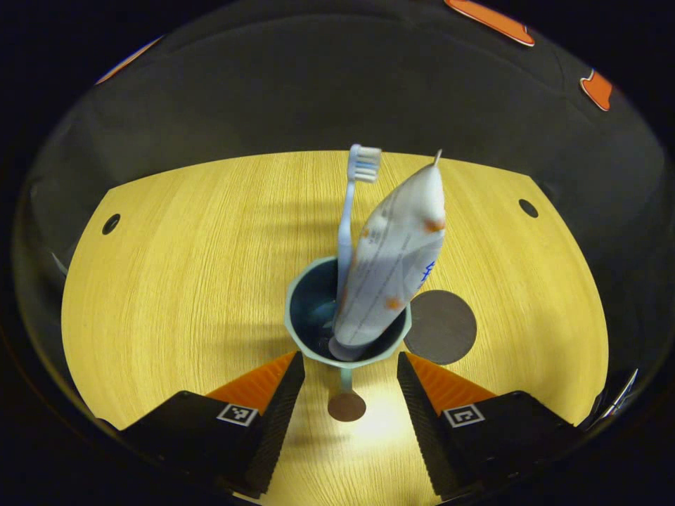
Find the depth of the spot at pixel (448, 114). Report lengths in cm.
Looks like 29.5 centimeters.
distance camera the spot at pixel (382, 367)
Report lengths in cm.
It's 22.2 centimeters away.
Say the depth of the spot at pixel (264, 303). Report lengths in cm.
About 24.3 centimeters.
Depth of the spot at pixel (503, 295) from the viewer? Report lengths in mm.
270 millimeters.
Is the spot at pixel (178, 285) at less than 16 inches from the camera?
yes
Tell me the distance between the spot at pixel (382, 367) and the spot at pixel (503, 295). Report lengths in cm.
Estimated: 22.1 centimeters.
